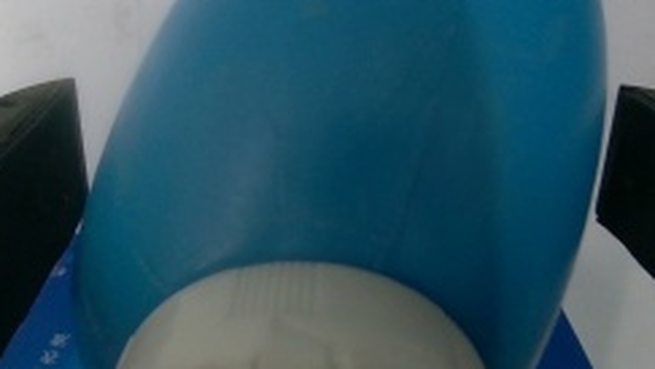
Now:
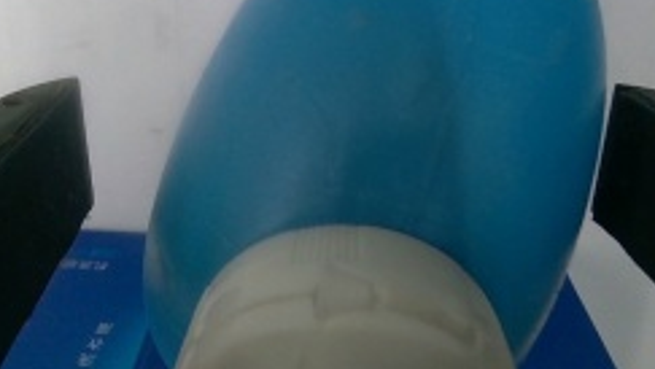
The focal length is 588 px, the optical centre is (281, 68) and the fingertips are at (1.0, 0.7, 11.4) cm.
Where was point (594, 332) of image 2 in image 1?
[576, 343]
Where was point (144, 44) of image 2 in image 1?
[103, 36]
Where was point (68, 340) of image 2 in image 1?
[22, 354]
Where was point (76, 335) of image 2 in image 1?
[32, 347]
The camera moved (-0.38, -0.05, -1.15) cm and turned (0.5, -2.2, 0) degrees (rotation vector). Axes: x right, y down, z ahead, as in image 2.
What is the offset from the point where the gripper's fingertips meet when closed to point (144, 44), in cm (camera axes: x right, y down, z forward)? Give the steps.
Match in image 1: (103, 36)
Lens distortion: small
Corrected for the turn = (103, 36) rotated by (-0.5, 2.2, 0) degrees = (127, 41)
Disparity in x = 127 − 144 = -17 px
Pixels from centre = 127 − 281 = -154 px
Depth = (focal length × move right − pixels from centre × move ahead) / disparity = (588 × (-0.38) − (-154) × (-1.15)) / (-17) = (-223.44 − 177.1) / (-17) = -400.54 / (-17) = 23.6 cm
Right of the camera = (x − centre x) × depth / focal length = (144 − 281) × 23.6 / 588 = -5.5 cm
Down from the camera = (y − centre y) × depth / focal length = (44 − 68) × 23.6 / 588 = -1.0 cm
Offset = (right, down, depth) − fingertips = (-5.5, -1.0, 23.6) − (1.0, 0.7, 11.4) = (-6.5, -1.7, 12.2) cm
If I closed now, would that point be between the fingertips? no
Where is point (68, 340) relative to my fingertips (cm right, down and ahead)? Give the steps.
Match in image 1: (22, 354)
Lens distortion: small, but the point shifts too little to triangulate reliably
Depth ≈ 21.2 cm
Right of the camera = (x − centre x) × depth / focal length = (68 − 281) × 21.2 / 588 = -7.7 cm
Down from the camera = (y − centre y) × depth / focal length = (340 − 68) × 21.2 / 588 = 9.8 cm
Offset = (right, down, depth) − fingertips = (-7.7, 9.8, 21.2) − (1.0, 0.7, 11.4) = (-8.7, 9.1, 9.8) cm
If I closed now, would that point be between the fingertips? no
